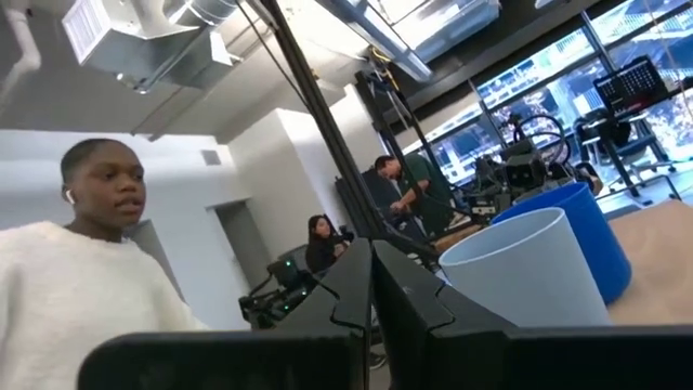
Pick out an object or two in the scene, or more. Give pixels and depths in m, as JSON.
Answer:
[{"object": "light blue cup", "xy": [532, 272], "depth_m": 0.181}]

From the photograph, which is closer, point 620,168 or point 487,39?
point 620,168

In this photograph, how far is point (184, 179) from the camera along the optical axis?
4.129m

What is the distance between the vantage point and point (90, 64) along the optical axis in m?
2.114

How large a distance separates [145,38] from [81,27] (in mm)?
334

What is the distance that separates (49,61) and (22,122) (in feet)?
2.633

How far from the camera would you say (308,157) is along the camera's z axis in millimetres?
4551

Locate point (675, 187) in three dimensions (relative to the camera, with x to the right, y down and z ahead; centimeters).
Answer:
(318.1, -7.0, 334.9)

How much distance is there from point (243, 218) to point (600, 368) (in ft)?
15.880

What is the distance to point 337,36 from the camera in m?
3.550

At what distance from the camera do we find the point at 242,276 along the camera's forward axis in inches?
164.50

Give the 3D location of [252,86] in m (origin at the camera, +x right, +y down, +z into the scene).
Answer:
(-1.037, -1.237, 3.987)

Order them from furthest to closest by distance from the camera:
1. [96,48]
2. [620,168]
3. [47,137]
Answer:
[620,168]
[47,137]
[96,48]

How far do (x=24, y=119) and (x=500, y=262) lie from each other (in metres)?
3.896

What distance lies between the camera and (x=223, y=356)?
0.035m

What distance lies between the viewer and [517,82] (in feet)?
14.334

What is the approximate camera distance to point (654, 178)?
3.568m

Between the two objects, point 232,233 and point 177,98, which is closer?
point 177,98
